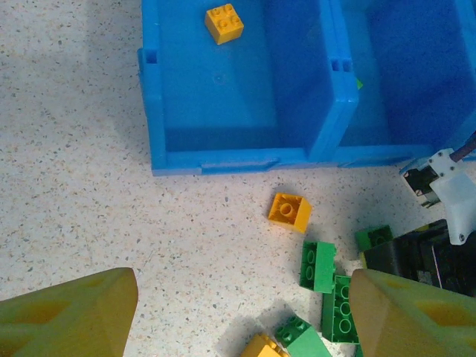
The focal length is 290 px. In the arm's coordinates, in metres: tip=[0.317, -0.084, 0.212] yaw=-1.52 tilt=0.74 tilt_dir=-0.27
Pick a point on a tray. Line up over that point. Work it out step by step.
Tray: at (238, 160)
Going straight down, the gripper lands at: (186, 257)
Offset right in the image ≈ 0.036 m
Offset up in the image ≈ 0.085 m
Image right, in the arm's axes = (cos(yaw), sin(yaw)) = (cos(-1.52), sin(-1.52)) = (0.051, -0.999)
Image up, in the arm's axes = (-sin(yaw), cos(yaw)) = (0.999, 0.051)
Move = offset right × image right + offset up × image up = 0.036 × (0.051, -0.999) + 0.085 × (0.999, 0.051) = (0.087, -0.032) m
Goal = tip + move = (0.317, -0.084) + (0.087, -0.032) = (0.404, -0.116) m
Length of the move = √(0.087² + (-0.032)²) = 0.093 m
Lined up already (within 0.02 m)? 0.093 ≥ 0.02, so no
